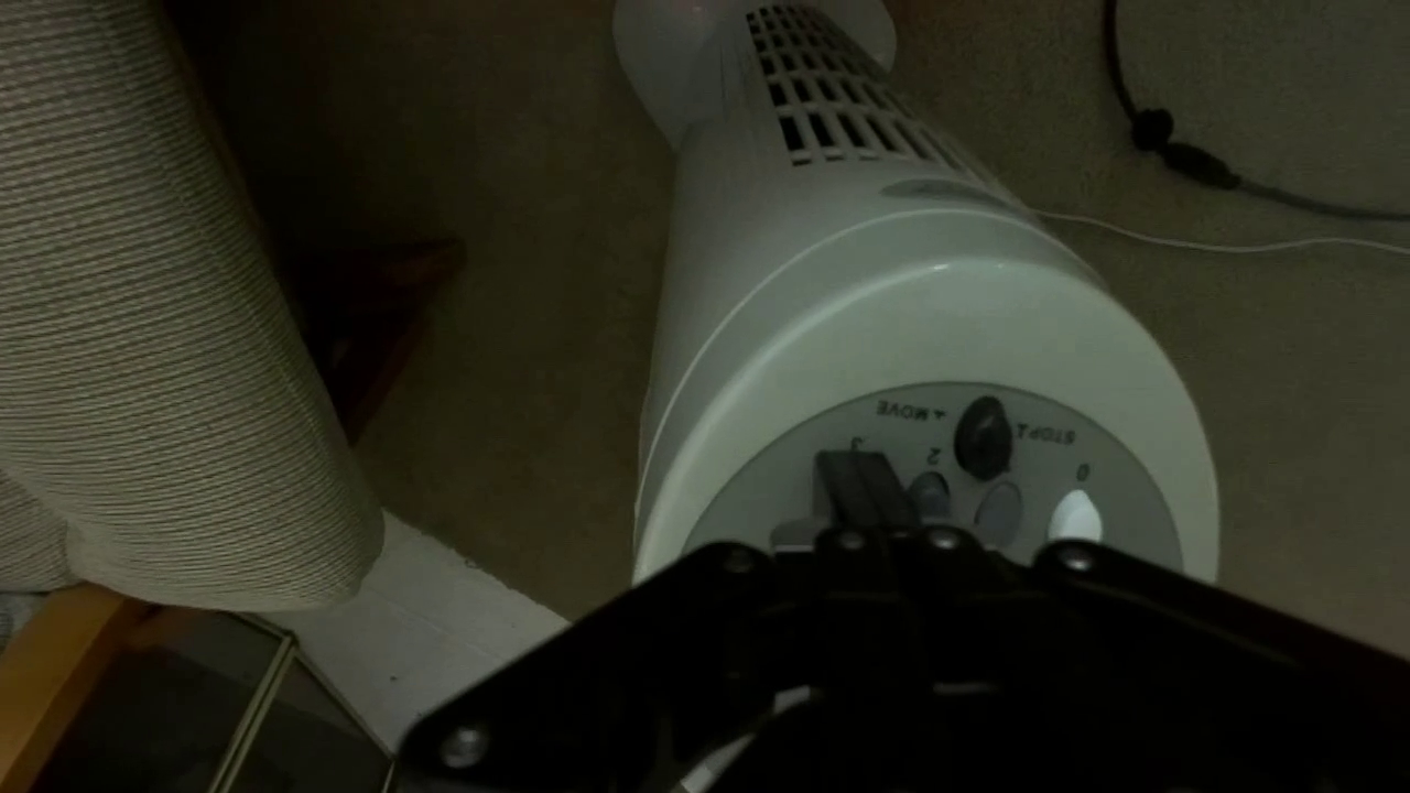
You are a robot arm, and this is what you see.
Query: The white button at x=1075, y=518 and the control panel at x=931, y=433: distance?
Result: Approximately 4 centimetres
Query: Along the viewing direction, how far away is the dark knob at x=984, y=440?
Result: Approximately 17 centimetres
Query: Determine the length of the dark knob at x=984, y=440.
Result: Approximately 2 centimetres
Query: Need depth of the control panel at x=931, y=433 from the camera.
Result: Approximately 18 centimetres
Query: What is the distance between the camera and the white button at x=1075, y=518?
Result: Approximately 18 centimetres
